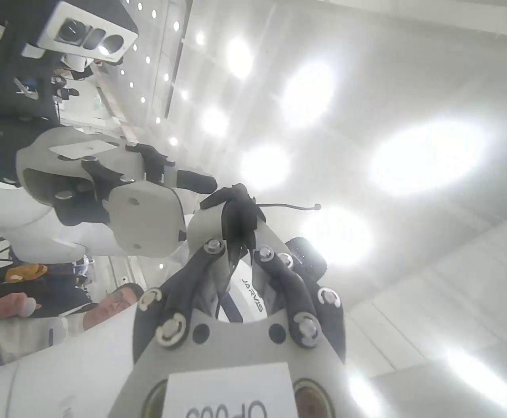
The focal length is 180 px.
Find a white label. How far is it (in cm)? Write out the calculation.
Pixel: (259, 391)
Edges: (166, 390), (292, 390)
Span in the image = 292 - 166 = 126 px
Real span ~ 3.3 cm
Depth = focal length * real span / span in the image = 180 * 3.3 / 126 = 4.7 cm
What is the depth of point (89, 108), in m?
5.860
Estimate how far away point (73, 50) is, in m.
0.108
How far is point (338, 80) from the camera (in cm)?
383.4
